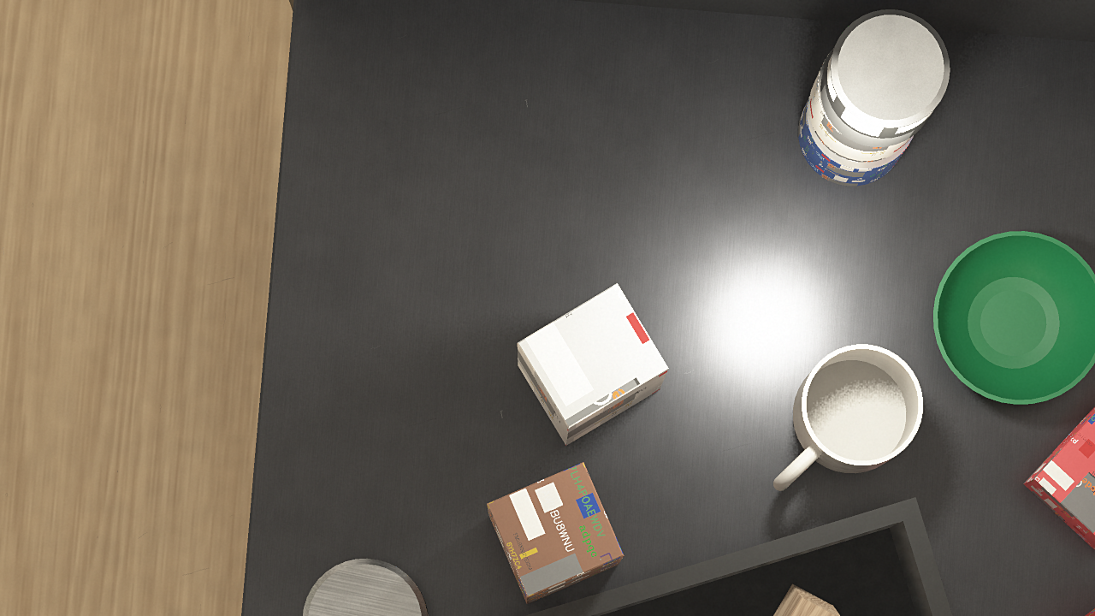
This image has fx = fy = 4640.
the mug at column 854, row 411 distance from viewpoint (m):
3.18
range to pixel column 291, row 484 (m):
3.18
camera range to the box at column 555, row 533 (m):
2.98
depth to the can at column 884, row 78 (m):
2.87
